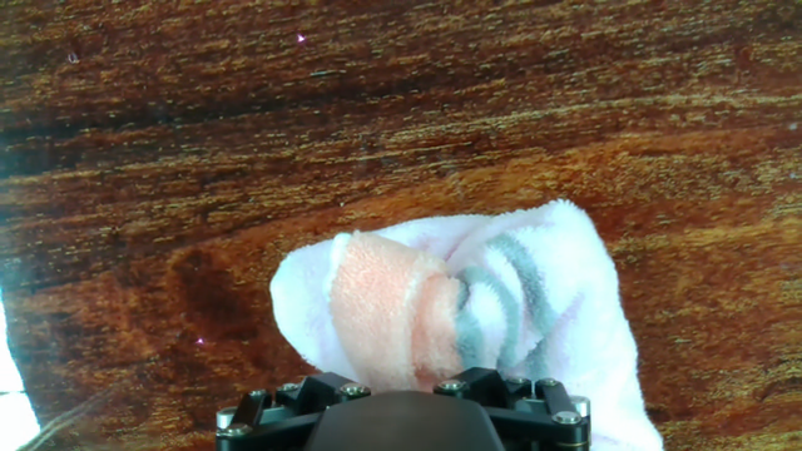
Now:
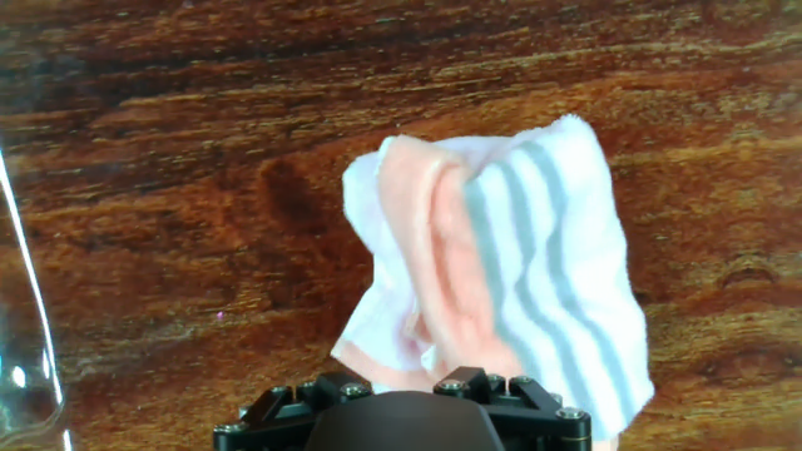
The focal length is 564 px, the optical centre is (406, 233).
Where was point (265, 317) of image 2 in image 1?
[186, 439]
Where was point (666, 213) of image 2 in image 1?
[687, 310]
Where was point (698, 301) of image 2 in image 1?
[728, 417]
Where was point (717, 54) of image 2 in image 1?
[754, 107]
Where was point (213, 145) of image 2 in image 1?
[112, 233]
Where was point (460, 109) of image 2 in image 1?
[421, 183]
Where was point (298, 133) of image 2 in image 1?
[216, 215]
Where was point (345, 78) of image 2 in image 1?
[273, 146]
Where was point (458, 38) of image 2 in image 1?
[415, 94]
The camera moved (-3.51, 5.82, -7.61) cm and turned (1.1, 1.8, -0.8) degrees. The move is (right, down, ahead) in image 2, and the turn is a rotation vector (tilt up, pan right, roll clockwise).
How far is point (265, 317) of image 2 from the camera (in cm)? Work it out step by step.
Same point in image 1: (186, 439)
Lens distortion: small
Corrected for the turn = (186, 439) rotated by (-1.1, -1.8, 0.8) degrees = (161, 451)
Disparity in y = 451 - 317 = 134 px
Pixels from centre = 451 - 233 = 218 px
Depth = (focal length * move down - pixels from centre * move ahead) / disparity = (564 * 5.82 - 218 * (-7.61)) / 134 = (3282.48 - (-1658.98)) / 134 = 4941.46 / 134 = 36.9 cm
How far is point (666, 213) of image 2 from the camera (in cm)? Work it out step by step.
Same point in image 1: (687, 310)
Lens distortion: small
Corrected for the turn = (687, 310) rotated by (-1.1, -1.8, 0.8) degrees = (665, 324)
Disparity in y = 324 - 213 = 111 px
Pixels from centre = 324 - 233 = 91 px
Depth = (focal length * move down - pixels from centre * move ahead) / disparity = (564 * 5.82 - 91 * (-7.61)) / 111 = (3282.48 - (-692.51)) / 111 = 3974.99 / 111 = 35.8 cm
